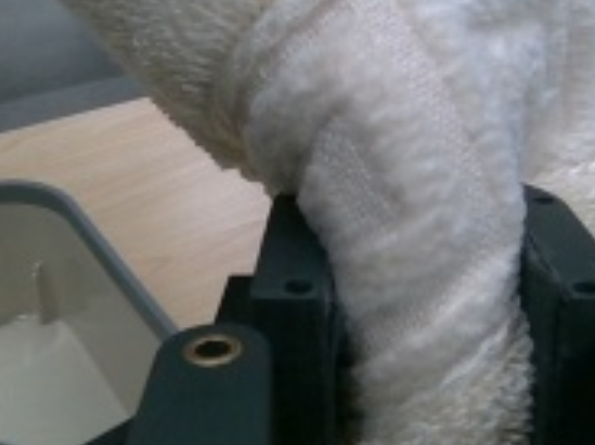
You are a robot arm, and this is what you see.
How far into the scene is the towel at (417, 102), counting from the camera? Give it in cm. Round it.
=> 8 cm
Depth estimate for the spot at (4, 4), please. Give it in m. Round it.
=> 2.01 m
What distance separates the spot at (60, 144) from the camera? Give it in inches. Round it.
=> 21 in
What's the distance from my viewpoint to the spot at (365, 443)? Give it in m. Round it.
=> 0.09 m
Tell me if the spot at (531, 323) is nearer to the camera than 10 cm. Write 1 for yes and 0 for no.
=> 1
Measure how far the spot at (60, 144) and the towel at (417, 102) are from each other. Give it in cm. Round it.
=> 49 cm
